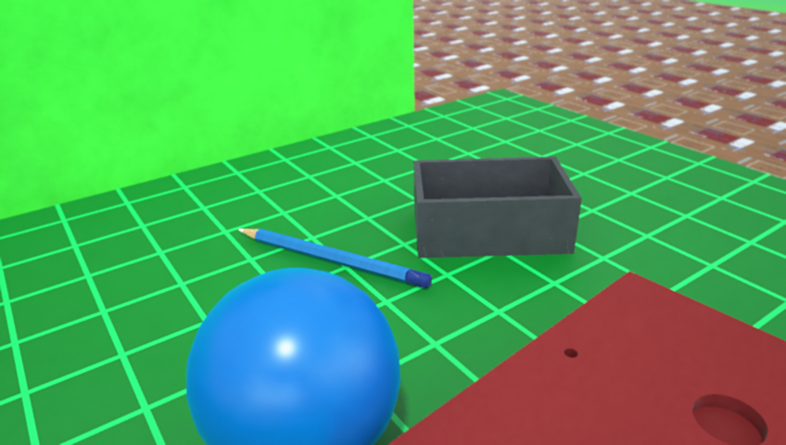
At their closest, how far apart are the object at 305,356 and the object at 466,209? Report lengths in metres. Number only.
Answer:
0.09
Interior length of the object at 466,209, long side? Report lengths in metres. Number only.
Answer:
0.07
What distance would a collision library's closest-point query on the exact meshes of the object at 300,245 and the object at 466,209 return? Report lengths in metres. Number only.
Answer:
0.02
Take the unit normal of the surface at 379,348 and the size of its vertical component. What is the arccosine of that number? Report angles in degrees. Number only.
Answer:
63
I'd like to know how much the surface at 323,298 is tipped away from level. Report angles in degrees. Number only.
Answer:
23
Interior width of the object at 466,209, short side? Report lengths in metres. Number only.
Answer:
0.05
